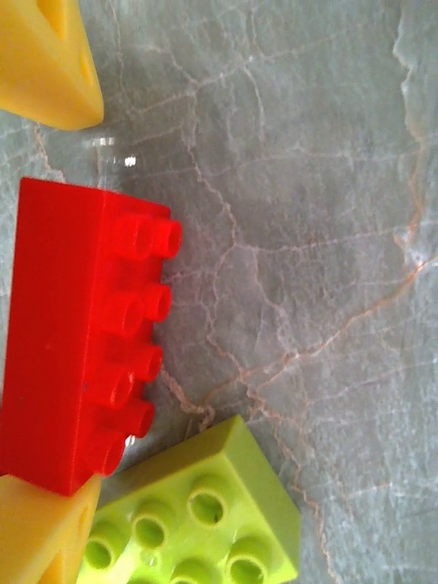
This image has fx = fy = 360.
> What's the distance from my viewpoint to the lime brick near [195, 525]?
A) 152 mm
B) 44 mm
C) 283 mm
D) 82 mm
D
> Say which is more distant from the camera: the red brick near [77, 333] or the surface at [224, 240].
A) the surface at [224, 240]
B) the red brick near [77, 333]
A
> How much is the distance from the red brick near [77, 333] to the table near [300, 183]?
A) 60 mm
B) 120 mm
A
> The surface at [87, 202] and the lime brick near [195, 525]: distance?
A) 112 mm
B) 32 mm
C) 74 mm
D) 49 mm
C
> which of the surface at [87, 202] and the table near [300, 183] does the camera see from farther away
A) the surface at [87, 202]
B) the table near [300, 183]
B
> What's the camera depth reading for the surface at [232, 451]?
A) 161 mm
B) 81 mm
B
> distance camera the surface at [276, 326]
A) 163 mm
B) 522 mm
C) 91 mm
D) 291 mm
C
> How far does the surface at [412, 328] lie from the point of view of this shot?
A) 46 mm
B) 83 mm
B
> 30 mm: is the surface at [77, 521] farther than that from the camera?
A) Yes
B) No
A
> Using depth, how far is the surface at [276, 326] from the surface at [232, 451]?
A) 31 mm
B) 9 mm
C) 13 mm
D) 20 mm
A
